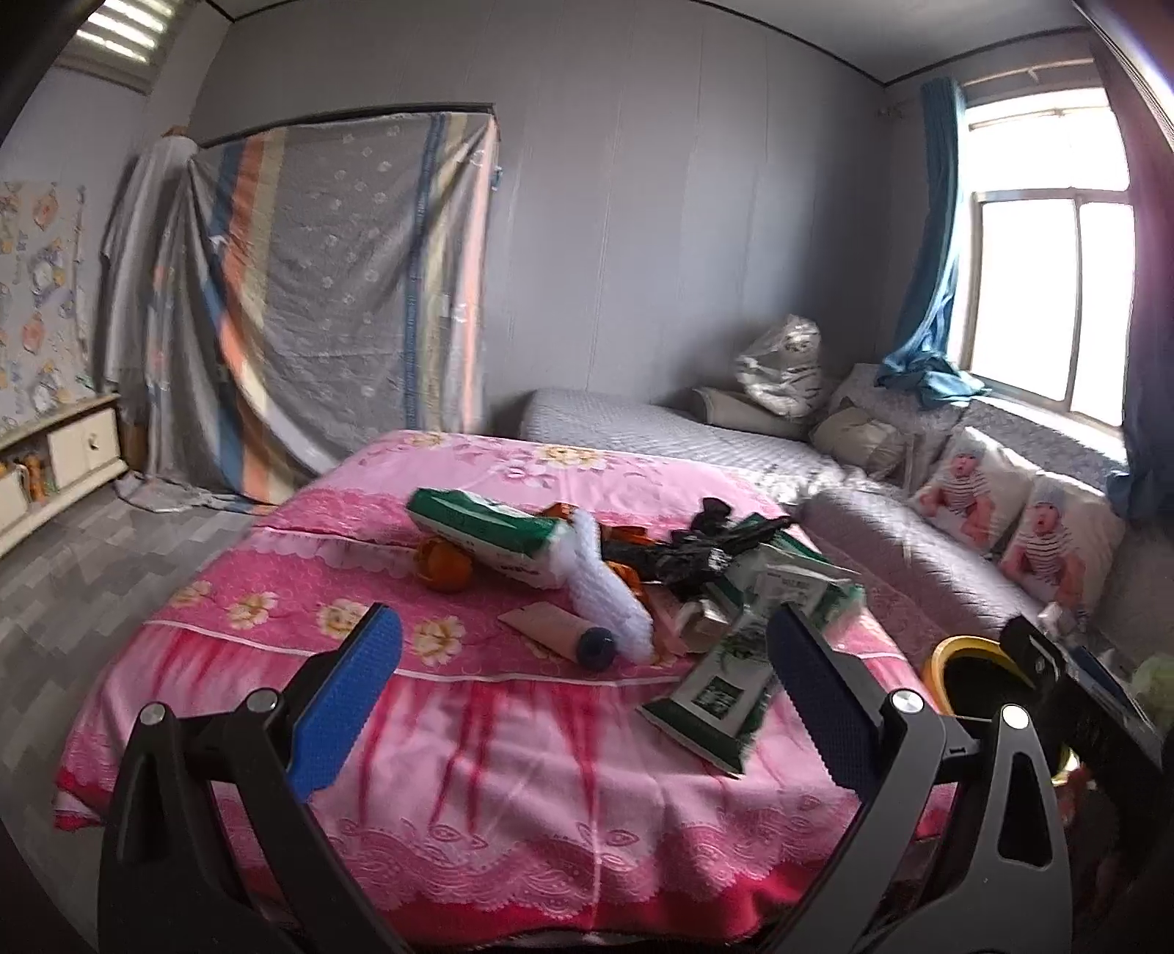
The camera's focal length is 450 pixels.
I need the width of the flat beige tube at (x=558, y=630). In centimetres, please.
3.3 centimetres
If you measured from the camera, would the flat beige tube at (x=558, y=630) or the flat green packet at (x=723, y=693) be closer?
The flat green packet
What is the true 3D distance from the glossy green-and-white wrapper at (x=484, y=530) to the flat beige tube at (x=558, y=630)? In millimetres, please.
107 millimetres
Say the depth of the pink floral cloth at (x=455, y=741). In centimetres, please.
22.4 centimetres
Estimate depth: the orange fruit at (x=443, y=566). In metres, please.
0.373 metres
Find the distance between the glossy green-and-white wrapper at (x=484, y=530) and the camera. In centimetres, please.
37.0 centimetres
